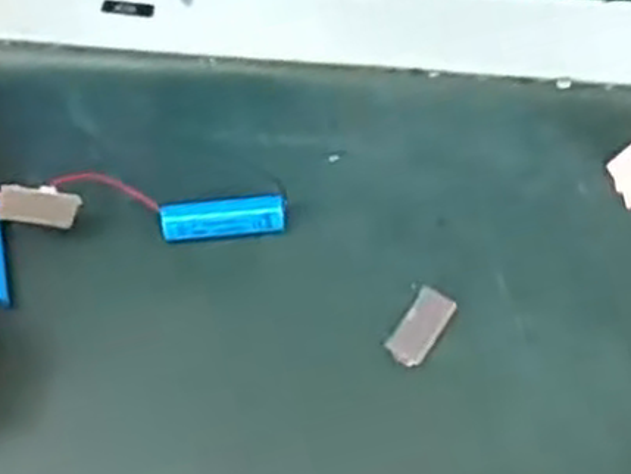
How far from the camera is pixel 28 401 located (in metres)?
0.415

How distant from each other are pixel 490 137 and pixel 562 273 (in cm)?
6.6

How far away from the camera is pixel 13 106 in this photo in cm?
46.0

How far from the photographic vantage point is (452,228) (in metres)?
0.434

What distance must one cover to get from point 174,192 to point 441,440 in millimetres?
150

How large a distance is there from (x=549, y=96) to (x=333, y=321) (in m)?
0.138

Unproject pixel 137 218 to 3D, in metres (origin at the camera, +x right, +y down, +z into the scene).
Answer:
(-0.071, -0.007, 0.433)

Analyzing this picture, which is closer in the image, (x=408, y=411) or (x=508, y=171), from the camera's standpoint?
(x=408, y=411)

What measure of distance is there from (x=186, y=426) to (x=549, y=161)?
184 millimetres

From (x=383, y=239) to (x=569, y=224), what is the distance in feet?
0.251

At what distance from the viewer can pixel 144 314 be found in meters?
0.424

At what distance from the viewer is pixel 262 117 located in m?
0.454

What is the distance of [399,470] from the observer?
1.292 ft

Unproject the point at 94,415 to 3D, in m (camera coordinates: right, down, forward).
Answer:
(-0.085, 0.070, 0.411)

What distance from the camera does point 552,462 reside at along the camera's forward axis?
1.297ft

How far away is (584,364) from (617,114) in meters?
0.112

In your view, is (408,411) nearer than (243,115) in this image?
Yes

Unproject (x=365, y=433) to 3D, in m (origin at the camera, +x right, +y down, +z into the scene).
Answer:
(0.019, 0.075, 0.400)

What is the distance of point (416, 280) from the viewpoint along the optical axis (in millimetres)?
426

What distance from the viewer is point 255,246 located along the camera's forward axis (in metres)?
0.433
